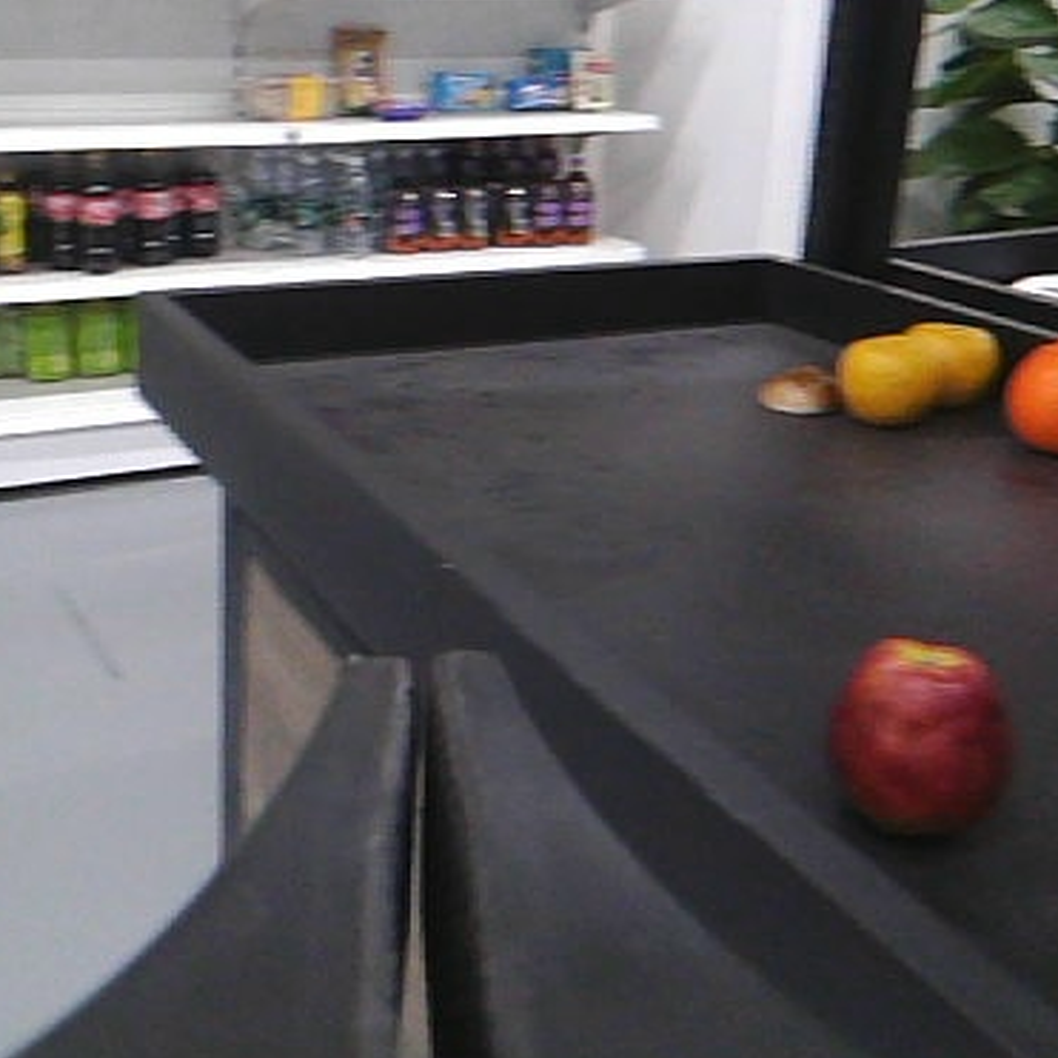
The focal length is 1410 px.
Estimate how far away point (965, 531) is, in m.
0.949
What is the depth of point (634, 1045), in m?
0.065
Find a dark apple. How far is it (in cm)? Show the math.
Location: (922, 737)
Endpoints: (921, 643), (921, 834)
Size in pixels = 834 - 643 = 191 px
Real size ~ 7.8 cm
Depth = focal length * real size / size in pixels = 1410 * 7.8 / 191 = 57.6 cm
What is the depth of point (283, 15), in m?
3.123
